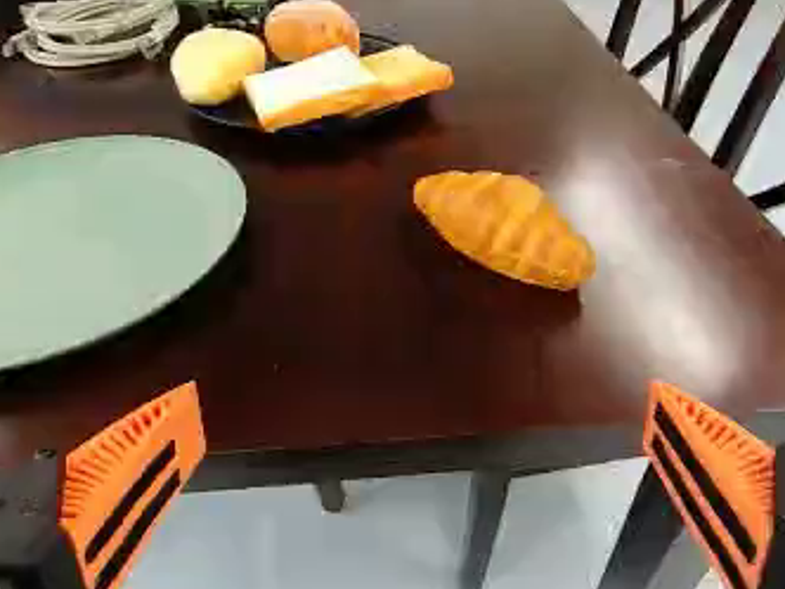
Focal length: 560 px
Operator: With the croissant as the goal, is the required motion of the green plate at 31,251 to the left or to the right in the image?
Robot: right
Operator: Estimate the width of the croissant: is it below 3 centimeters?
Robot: no
